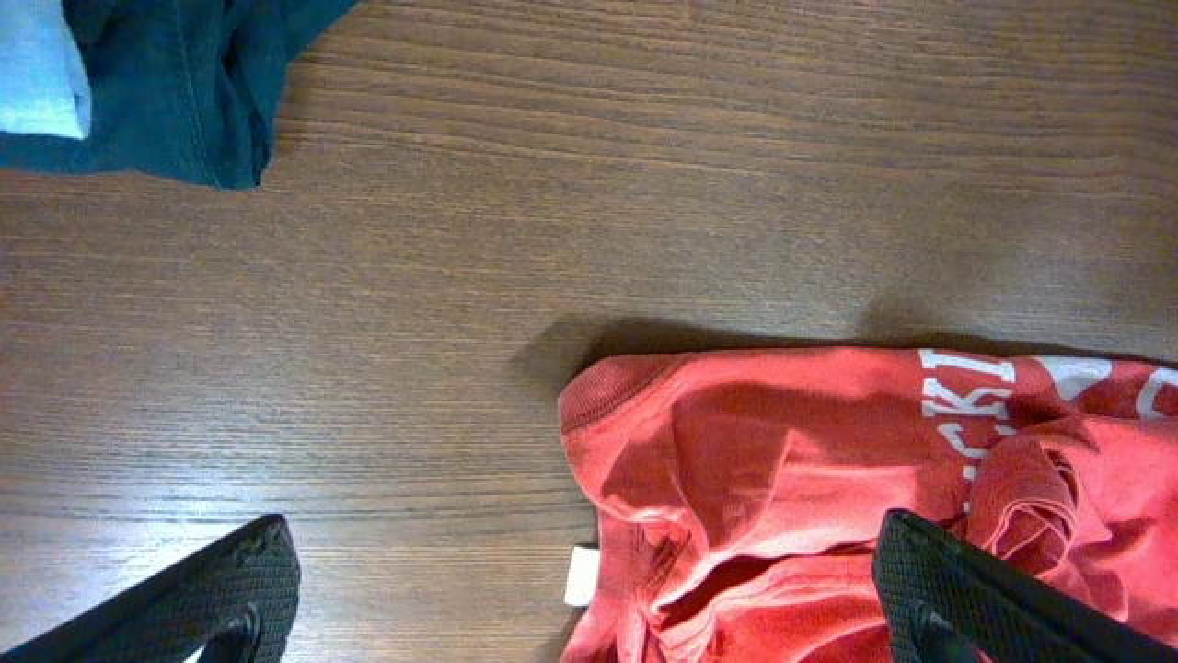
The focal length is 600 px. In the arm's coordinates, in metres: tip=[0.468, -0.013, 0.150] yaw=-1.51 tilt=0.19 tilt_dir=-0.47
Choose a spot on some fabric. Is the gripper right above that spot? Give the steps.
Fabric: at (750, 452)
Going straight down, the gripper lands at: (552, 303)
Error right in the image ~ 0.077 m
Error up in the image ~ -0.055 m
Image right, in the arm's axes = (cos(yaw), sin(yaw)) = (cos(-1.51), sin(-1.51)) = (0.061, -0.998)
Image up, in the arm's axes = (-sin(yaw), cos(yaw)) = (0.998, 0.061)
Move = error right * image right + error up * image up = 0.077 * (0.061, -0.998) + (-0.055) * (0.998, 0.061) = (-0.050, -0.080) m
New position = tip + move = (0.468, -0.013) + (-0.050, -0.080) = (0.418, -0.093) m
Length of the move = sqrt((-0.050)**2 + (-0.080)**2) = 0.094 m
Lined up (within 0.02 m)? 0.094 >= 0.02, so no
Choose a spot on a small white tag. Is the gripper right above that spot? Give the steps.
Small white tag: at (586, 555)
Going straight down, the gripper lands at: (552, 303)
Error right in the image ~ 0.014 m
Error up in the image ~ -0.125 m
Image right, in the arm's axes = (cos(yaw), sin(yaw)) = (cos(-1.51), sin(-1.51)) = (0.061, -0.998)
Image up, in the arm's axes = (-sin(yaw), cos(yaw)) = (0.998, 0.061)
Move = error right * image right + error up * image up = 0.014 * (0.061, -0.998) + (-0.125) * (0.998, 0.061) = (-0.124, -0.022) m
New position = tip + move = (0.468, -0.013) + (-0.124, -0.022) = (0.344, -0.035) m
Length of the move = sqrt((-0.124)**2 + (-0.022)**2) = 0.126 m
Lined up (within 0.02 m)? 0.126 >= 0.02, so no
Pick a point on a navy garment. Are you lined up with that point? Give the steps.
Navy garment: at (186, 58)
Going straight down, the gripper lands at: (552, 303)
Error right in the image ~ -0.107 m
Error up in the image ~ 0.086 m
Image right, in the arm's axes = (cos(yaw), sin(yaw)) = (cos(-1.51), sin(-1.51)) = (0.061, -0.998)
Image up, in the arm's axes = (-sin(yaw), cos(yaw)) = (0.998, 0.061)
Move = error right * image right + error up * image up = -0.107 * (0.061, -0.998) + 0.086 * (0.998, 0.061) = (0.079, 0.112) m
New position = tip + move = (0.468, -0.013) + (0.079, 0.112) = (0.547, 0.099) m
Length of the move = sqrt(0.079**2 + 0.112**2) = 0.137 m
Lined up (within 0.02 m)? 0.137 >= 0.02, so no
